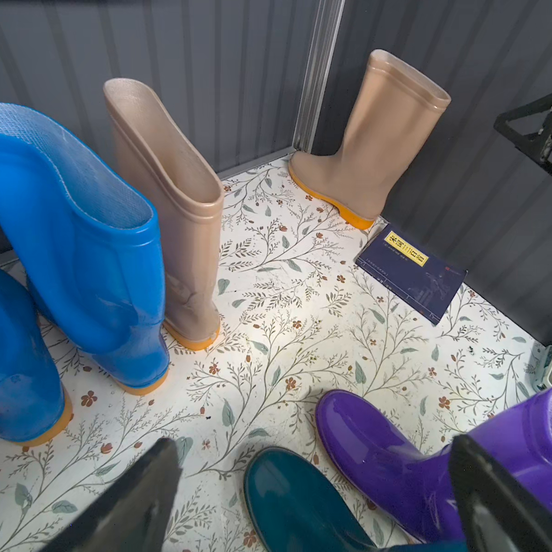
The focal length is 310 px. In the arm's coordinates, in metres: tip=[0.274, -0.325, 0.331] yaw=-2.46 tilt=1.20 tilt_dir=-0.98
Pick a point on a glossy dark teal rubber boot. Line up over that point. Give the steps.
Glossy dark teal rubber boot: at (301, 514)
Spot straight below the gripper: (244, 532)
Gap right in the picture ~ 0.048 m
Gap up in the picture ~ 0.010 m
Picture right, in the arm's axes = (cos(yaw), sin(yaw)) = (cos(-2.46), sin(-2.46)) = (-0.777, -0.630)
Picture up, in the arm's axes = (-sin(yaw), cos(yaw)) = (0.630, -0.777)
Move = gap right * picture right + gap up * picture up = 0.048 * (-0.777, -0.630) + 0.010 * (0.630, -0.777) = (-0.031, -0.038) m
New position = tip + move = (0.274, -0.325) + (-0.031, -0.038) = (0.243, -0.363) m
Distance to move = sqrt((-0.031)**2 + (-0.038)**2) = 0.049 m
Lined up to begin with (within 0.02 m)? 0.049 >= 0.02, so no
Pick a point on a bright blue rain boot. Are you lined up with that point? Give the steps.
Bright blue rain boot: at (80, 225)
Spot straight below the gripper: (244, 532)
Gap right in the picture ~ -0.134 m
Gap up in the picture ~ 0.123 m
Picture right, in the arm's axes = (cos(yaw), sin(yaw)) = (cos(-2.46), sin(-2.46)) = (-0.777, -0.630)
Picture up, in the arm's axes = (-sin(yaw), cos(yaw)) = (0.630, -0.777)
Move = gap right * picture right + gap up * picture up = -0.134 * (-0.777, -0.630) + 0.123 * (0.630, -0.777) = (0.182, -0.011) m
New position = tip + move = (0.274, -0.325) + (0.182, -0.011) = (0.456, -0.336) m
Distance to move = sqrt(0.182**2 + (-0.011)**2) = 0.182 m
Lined up (within 0.02 m)? 0.182 >= 0.02, so no
